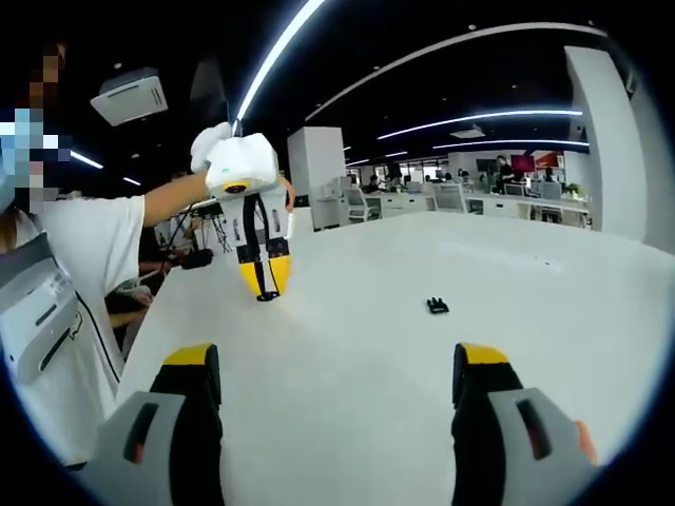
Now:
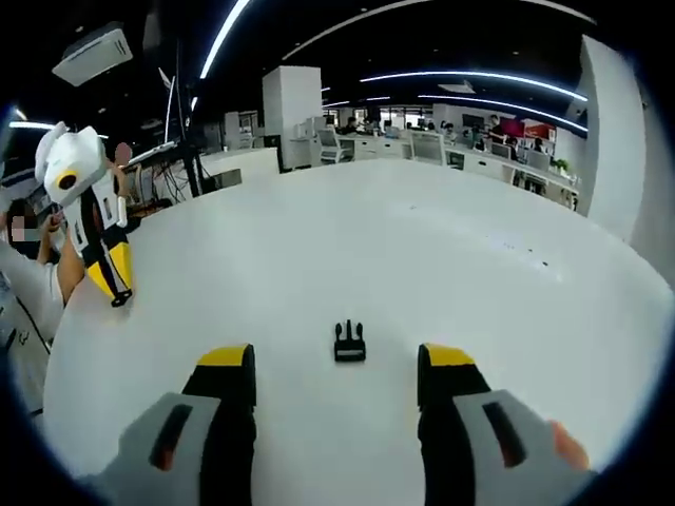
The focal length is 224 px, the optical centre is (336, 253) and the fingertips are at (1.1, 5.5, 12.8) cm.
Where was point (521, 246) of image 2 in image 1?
[541, 262]
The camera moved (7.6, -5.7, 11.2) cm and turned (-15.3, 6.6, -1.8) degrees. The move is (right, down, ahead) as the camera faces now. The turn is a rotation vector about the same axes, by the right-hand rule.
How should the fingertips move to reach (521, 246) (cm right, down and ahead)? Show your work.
Same point in image 1: (541, 262)
Lens distortion: too large to triangulate
Depth ≈ 22.8 cm
Right of the camera ≈ 25.3 cm
Down from the camera ≈ -0.9 cm
From the fingertips = (right, down, depth) - fingertips = (25.3, -0.9, 22.8) - (1.1, 5.5, 12.8) = (24.2, -6.4, 10.0) cm
Would closing now pinch that exact spot? no
